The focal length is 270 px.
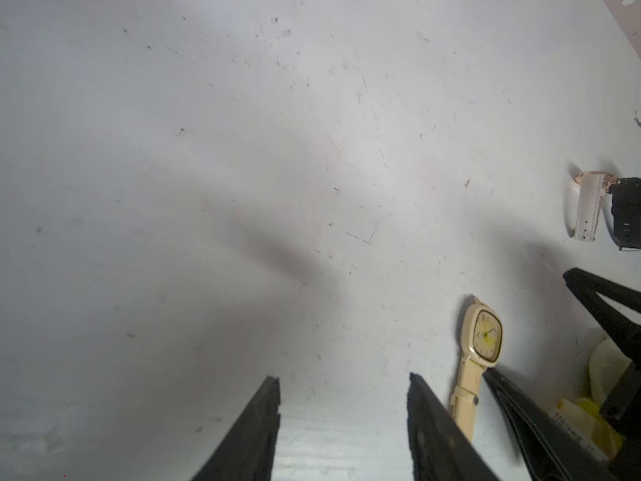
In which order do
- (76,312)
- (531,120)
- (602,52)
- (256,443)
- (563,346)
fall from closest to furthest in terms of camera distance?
(256,443)
(76,312)
(563,346)
(531,120)
(602,52)

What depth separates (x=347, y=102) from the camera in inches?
6.21

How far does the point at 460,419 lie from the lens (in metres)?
0.155

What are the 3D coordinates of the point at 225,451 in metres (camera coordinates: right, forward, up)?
(-0.022, 0.067, -0.047)

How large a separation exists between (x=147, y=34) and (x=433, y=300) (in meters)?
0.194

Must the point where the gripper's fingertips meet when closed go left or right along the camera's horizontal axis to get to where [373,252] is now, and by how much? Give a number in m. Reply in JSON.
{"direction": "right", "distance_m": 0.023}

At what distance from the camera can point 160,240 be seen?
0.374 ft

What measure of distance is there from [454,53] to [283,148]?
0.172 m

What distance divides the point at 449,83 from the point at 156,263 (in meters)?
0.221

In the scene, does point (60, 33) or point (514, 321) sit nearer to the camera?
point (60, 33)

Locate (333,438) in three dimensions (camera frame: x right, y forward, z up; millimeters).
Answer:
(7, 133, -90)

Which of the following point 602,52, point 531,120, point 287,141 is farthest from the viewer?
point 602,52

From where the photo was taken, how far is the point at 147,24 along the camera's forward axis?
0.121 m

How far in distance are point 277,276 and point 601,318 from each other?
9.41 inches

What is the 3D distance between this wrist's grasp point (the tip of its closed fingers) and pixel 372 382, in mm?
57

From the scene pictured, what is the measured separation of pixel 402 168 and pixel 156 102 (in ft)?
0.432

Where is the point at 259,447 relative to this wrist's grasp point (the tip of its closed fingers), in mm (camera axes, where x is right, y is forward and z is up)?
(-24, -21, -3)

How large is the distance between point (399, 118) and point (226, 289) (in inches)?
5.60

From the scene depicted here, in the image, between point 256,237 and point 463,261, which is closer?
point 256,237

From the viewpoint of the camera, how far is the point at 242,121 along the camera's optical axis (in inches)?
5.22

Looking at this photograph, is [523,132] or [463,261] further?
[523,132]

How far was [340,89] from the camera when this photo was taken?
0.514 ft

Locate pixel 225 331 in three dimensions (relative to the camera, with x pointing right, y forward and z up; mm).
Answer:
(-40, 120, -36)

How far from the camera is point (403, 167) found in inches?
6.65

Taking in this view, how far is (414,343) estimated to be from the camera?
15.8 cm

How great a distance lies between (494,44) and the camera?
231mm

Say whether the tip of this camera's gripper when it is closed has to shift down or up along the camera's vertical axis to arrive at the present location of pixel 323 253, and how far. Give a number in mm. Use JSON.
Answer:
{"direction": "up", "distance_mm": 43}
